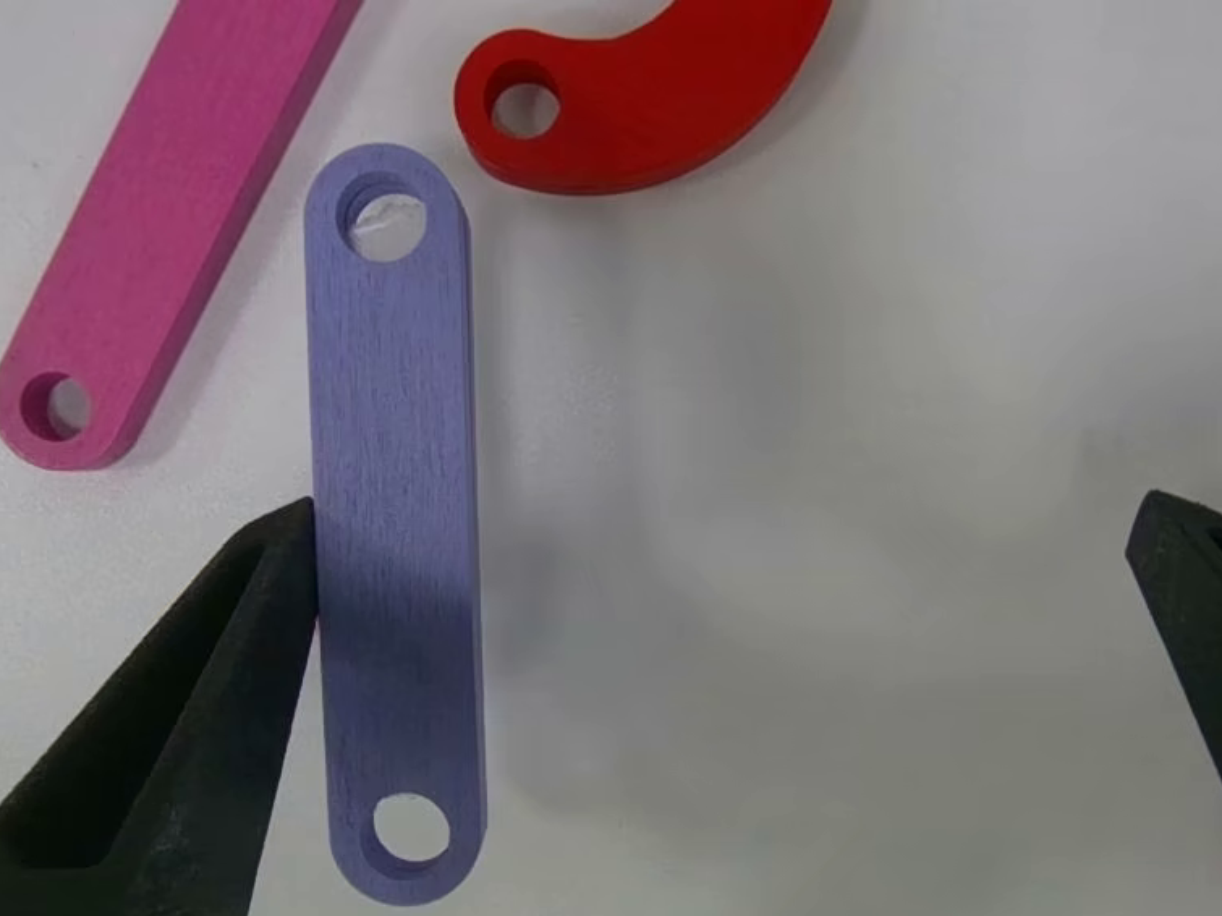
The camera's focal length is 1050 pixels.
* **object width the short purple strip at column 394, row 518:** 1.9 centimetres
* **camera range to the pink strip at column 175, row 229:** 13.6 centimetres
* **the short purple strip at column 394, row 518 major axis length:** 8.6 centimetres
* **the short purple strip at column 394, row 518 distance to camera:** 12.0 centimetres
